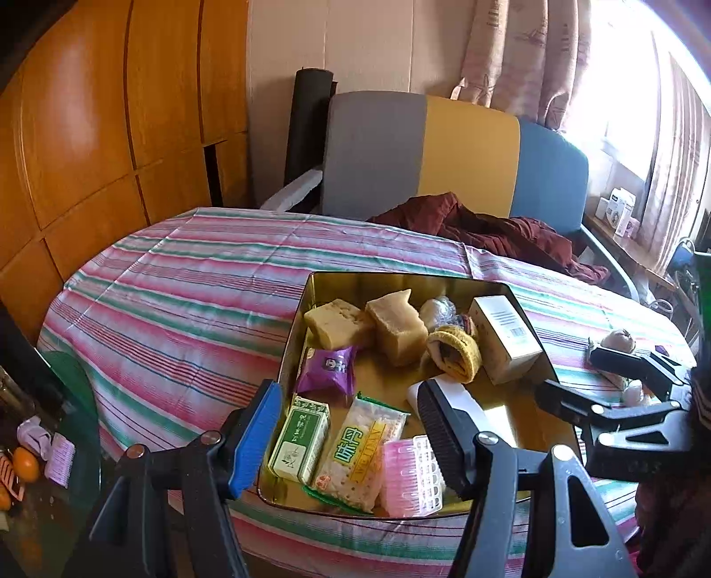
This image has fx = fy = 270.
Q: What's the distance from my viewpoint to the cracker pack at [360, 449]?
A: Approximately 8 inches
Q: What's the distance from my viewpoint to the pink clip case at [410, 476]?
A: Approximately 7 inches
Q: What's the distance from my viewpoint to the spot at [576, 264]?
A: Approximately 22 inches
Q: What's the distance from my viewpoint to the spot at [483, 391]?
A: Approximately 11 inches
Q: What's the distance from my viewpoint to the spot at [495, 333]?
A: Approximately 11 inches
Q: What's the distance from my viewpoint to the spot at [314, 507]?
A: Approximately 7 inches
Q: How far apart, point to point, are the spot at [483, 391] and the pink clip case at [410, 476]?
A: Approximately 6 inches
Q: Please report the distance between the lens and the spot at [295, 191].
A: Approximately 31 inches
